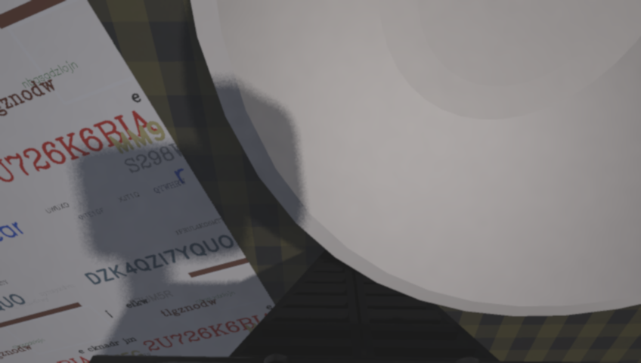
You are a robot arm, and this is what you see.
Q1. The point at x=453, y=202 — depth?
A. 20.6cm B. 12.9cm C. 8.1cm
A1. C

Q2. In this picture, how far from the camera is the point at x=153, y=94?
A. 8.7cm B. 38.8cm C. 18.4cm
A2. A

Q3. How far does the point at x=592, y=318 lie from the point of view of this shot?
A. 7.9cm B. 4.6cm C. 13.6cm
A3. C

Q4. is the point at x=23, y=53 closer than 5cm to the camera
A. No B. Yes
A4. A

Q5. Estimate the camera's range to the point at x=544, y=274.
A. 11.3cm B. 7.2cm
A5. B

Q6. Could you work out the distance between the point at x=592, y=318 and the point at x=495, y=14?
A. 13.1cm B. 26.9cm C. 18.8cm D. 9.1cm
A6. A

